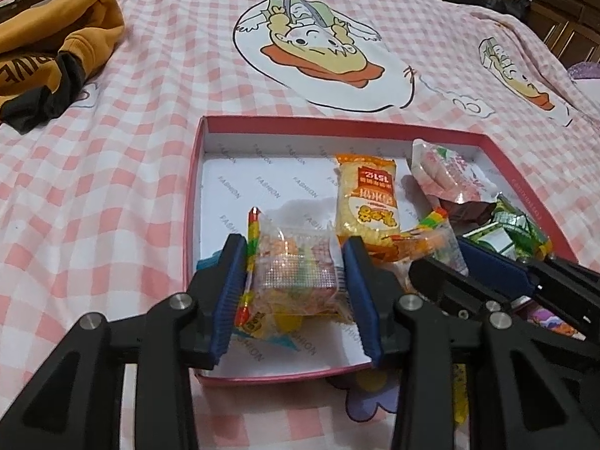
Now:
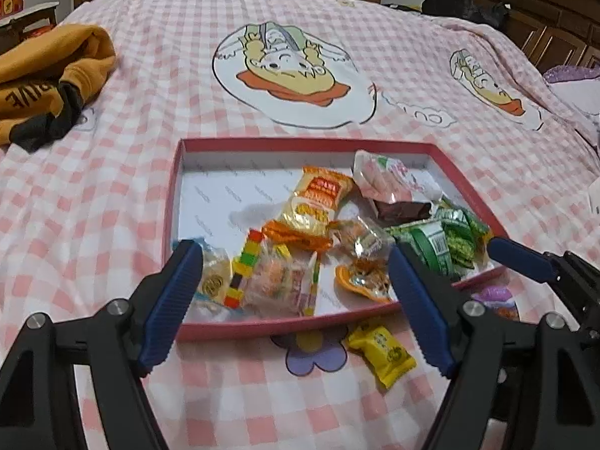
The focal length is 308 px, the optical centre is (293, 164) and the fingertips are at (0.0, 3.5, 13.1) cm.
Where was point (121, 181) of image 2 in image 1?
[126, 169]
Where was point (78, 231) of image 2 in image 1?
[70, 232]
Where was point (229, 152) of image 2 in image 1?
[261, 134]
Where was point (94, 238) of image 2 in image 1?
[90, 242]
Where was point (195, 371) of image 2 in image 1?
[229, 423]
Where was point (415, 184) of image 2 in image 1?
[475, 180]
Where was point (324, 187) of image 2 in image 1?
[376, 180]
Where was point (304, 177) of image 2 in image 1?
[347, 167]
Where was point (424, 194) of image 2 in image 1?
[487, 192]
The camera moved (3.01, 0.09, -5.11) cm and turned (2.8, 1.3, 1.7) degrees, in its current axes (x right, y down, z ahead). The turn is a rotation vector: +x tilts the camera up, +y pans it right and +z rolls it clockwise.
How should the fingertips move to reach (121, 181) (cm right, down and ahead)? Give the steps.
In image 1: (126, 169)
Lens distortion: too large to triangulate
Depth ≈ 24.2 cm
Right of the camera ≈ -15.2 cm
Down from the camera ≈ 1.5 cm
Offset = (right, down, depth) − fingertips = (-15.2, 1.5, 24.2) − (0.0, 3.5, 13.1) = (-15.2, -2.0, 11.1) cm
Between the fingers? no
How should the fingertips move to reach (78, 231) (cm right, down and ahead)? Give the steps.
In image 1: (70, 232)
Lens distortion: significant, but it mostly cancels in the depth
Without the rotation = (70, 232) rotated by (-2.8, -1.3, -1.7) degrees = (59, 256)
Disparity in y = 256 − 231 = 25 px
Pixels from centre = 256 − 164 = 92 px
Depth = (focal length × move down − pixels from centre × move ahead) / disparity = (308 × 0.09 − 92 × (-5.11)) / 25 = (27.72 − (-470.12)) / 25 = 497.84 / 25 = 19.9 cm
Right of the camera ≈ -17.2 cm
Down from the camera ≈ 5.4 cm
Offset = (right, down, depth) − fingertips = (-17.2, 5.4, 19.9) − (0.0, 3.5, 13.1) = (-17.2, 1.9, 6.8) cm
Between the fingers? no
